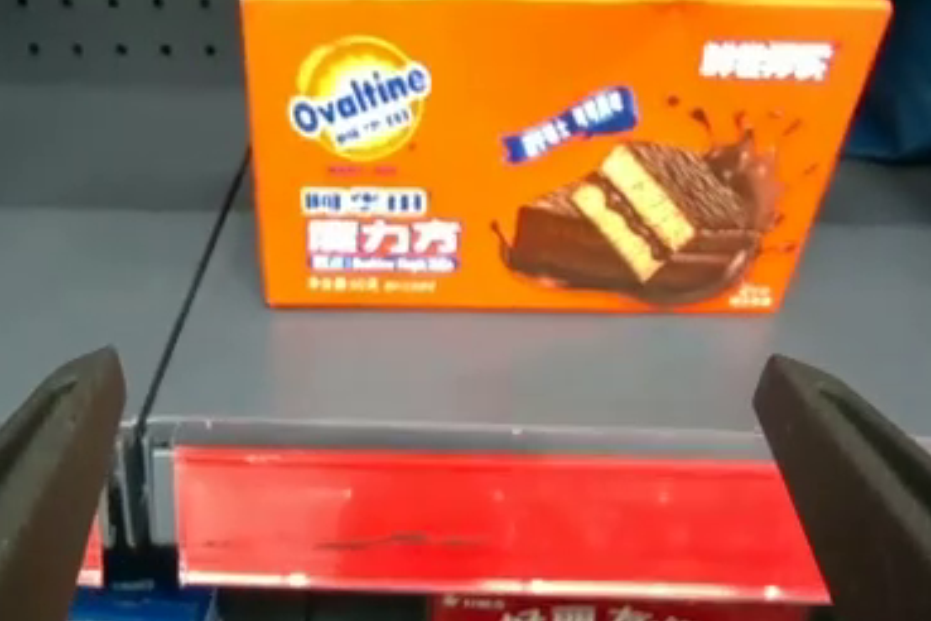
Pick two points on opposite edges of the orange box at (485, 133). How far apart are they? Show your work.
Actual size ≈ 18.2 cm
Edge pixels: (254, 131), (842, 138)
Size in pixels = sqrt((842 - 254)^2 + (138 - 131)^2) = 588 px
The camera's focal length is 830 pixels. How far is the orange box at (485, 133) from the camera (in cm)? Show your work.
Depth = focal length * actual size / size in pixels = 830 * 18.2 / 588 = 25.7 cm
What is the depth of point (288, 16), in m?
0.22
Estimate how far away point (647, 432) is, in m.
0.25
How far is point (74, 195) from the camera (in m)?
0.36
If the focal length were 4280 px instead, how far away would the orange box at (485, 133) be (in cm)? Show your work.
Depth = focal length * actual size / size in pixels = 4280 * 18.2 / 588 = 132.5 cm
